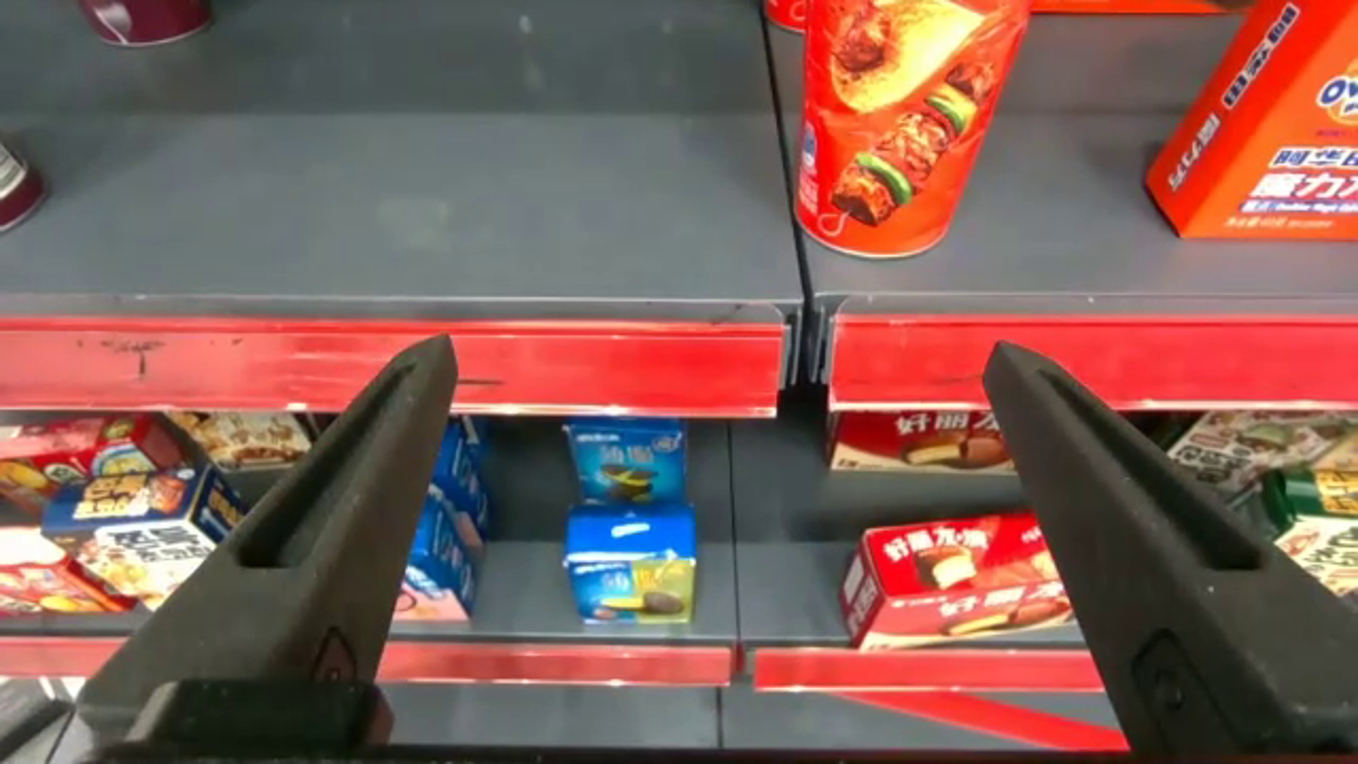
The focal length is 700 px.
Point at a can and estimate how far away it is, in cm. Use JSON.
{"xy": [907, 56], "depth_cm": 22.2}
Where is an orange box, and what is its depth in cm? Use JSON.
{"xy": [1252, 179], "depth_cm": 26.2}
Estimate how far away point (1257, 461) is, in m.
0.55
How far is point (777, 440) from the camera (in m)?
0.72
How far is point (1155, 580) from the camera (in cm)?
8.1
